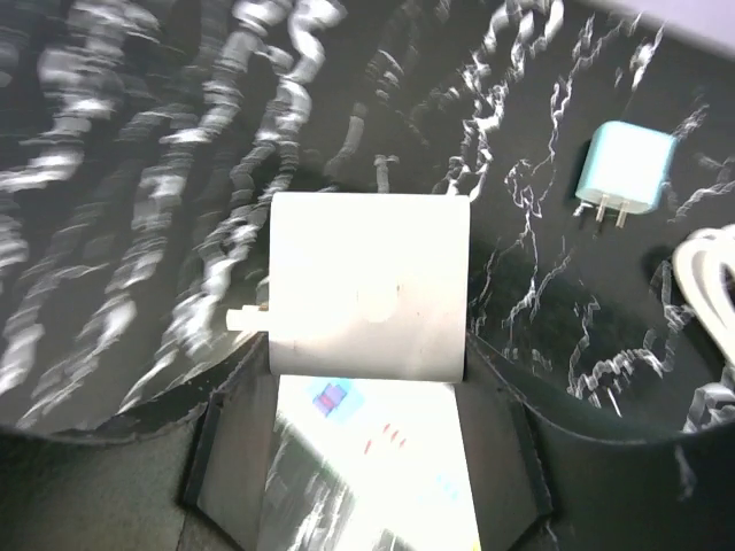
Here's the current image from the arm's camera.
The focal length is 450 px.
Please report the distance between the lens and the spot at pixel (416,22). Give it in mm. The camera is 306 mm from the spot at pixel (416,22).
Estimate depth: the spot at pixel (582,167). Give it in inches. Depth: 11.4 in.
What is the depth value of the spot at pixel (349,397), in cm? Around 26.1 cm.
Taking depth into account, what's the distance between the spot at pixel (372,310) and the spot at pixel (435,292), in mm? Around 18 mm.
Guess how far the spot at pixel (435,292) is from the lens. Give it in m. Around 0.123 m.
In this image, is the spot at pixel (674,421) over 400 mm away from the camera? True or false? false
